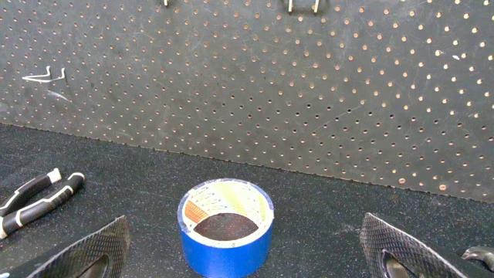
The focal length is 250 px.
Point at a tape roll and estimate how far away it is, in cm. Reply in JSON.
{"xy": [218, 258], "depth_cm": 22.0}
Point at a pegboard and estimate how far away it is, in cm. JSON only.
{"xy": [340, 93], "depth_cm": 31.3}
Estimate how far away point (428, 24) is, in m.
0.263
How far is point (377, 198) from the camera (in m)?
0.334
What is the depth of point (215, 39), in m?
0.319
